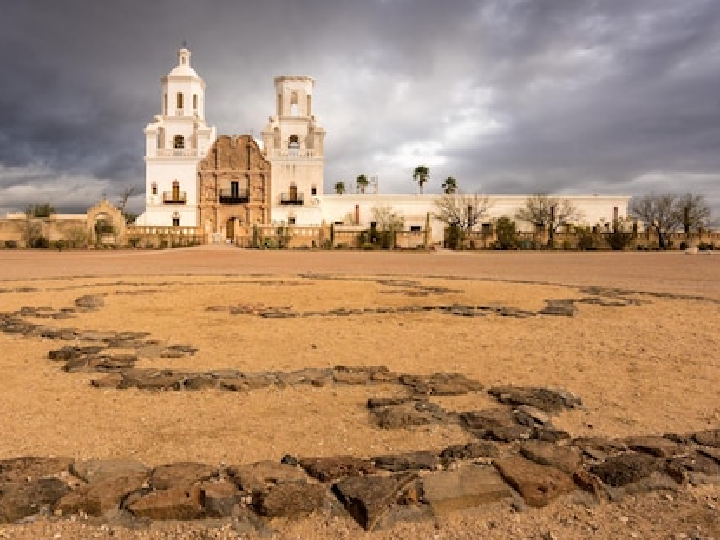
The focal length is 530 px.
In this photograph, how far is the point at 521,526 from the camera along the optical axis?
3.23m

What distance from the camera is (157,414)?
4797mm

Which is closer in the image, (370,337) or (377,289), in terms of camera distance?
(370,337)

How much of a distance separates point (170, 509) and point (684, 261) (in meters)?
38.1

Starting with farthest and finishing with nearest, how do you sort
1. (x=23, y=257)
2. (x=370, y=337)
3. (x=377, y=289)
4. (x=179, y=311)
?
1. (x=23, y=257)
2. (x=377, y=289)
3. (x=179, y=311)
4. (x=370, y=337)

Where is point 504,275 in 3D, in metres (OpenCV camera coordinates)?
(5.85, 0.18, 22.73)

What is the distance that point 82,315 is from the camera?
33.2ft

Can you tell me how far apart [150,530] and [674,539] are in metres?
2.90

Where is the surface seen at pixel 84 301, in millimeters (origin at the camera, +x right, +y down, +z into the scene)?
(-6242, 708, 11508)

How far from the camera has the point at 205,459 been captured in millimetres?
3871

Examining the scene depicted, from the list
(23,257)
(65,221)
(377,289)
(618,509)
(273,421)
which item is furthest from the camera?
(65,221)

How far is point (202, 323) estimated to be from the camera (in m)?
9.37

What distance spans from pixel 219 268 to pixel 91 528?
72.3ft

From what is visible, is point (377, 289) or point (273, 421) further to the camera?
point (377, 289)

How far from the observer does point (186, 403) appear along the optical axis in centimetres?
511

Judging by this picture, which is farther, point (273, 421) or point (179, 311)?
point (179, 311)

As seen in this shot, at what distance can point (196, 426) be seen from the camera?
4525mm

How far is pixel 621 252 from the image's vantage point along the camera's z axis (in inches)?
1945

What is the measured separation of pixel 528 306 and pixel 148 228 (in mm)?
44458

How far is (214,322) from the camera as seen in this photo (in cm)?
956

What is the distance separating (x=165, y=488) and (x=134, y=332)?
5612 millimetres

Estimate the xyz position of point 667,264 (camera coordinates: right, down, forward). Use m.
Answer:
(16.71, -0.35, 31.07)

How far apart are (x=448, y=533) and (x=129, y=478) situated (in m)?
1.99
